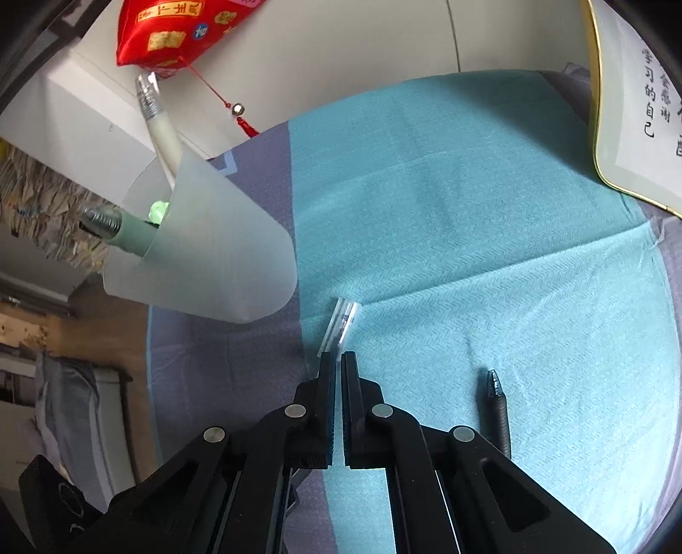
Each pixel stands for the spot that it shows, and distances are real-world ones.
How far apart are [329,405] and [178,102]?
51.6cm

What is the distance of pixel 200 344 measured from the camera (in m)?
0.173

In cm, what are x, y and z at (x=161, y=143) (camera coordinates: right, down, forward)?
(-7.0, -5.8, 7.3)

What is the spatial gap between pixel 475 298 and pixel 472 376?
38 mm

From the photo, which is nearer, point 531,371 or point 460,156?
point 531,371

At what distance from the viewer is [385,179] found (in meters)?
0.152

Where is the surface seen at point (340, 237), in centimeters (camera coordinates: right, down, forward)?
(0.1, -3.1, 15.3)

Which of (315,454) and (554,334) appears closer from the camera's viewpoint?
(315,454)

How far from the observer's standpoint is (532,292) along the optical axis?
0.346 feet

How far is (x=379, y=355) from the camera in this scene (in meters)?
0.127

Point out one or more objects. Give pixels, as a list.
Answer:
- yellow-rimmed board [630, 106]
- clear cap [341, 320]

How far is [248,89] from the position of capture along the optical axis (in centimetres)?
32.4

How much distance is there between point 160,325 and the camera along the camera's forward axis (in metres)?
0.198

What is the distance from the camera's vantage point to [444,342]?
0.117 meters

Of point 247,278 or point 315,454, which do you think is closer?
point 315,454

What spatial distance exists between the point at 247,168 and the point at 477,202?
18.8cm

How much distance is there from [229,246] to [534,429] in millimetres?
168

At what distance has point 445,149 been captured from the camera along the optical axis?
0.465ft
